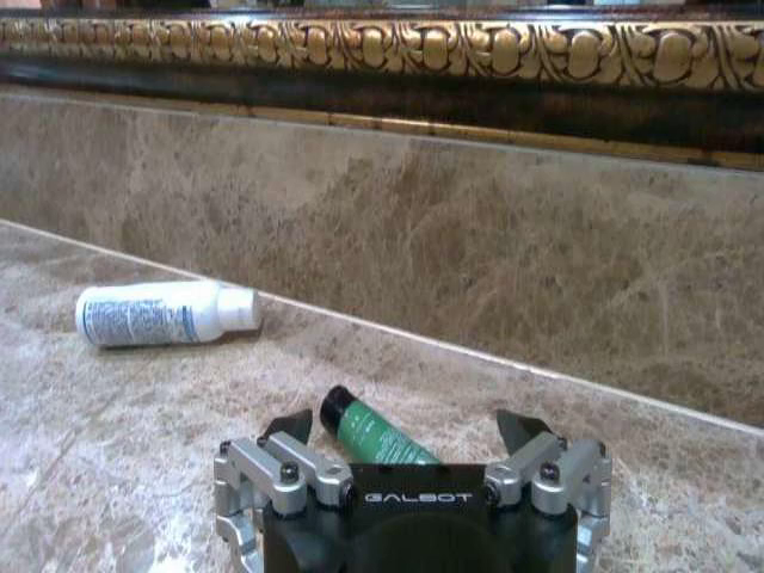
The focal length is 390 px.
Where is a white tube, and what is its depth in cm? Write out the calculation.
Location: (161, 314)
Endpoints: (75, 317), (257, 309)
Size in pixels = √((257 - 75)² + (317 - 309)²) = 182 px
Physical size ≈ 14.1 cm
Depth = focal length · physical size / size in pixels = 390 · 14.1 / 182 = 30.2 cm
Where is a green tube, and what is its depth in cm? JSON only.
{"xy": [379, 437], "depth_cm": 22.6}
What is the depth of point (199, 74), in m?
0.30
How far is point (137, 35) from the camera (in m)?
0.30
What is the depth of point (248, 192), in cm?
33.0
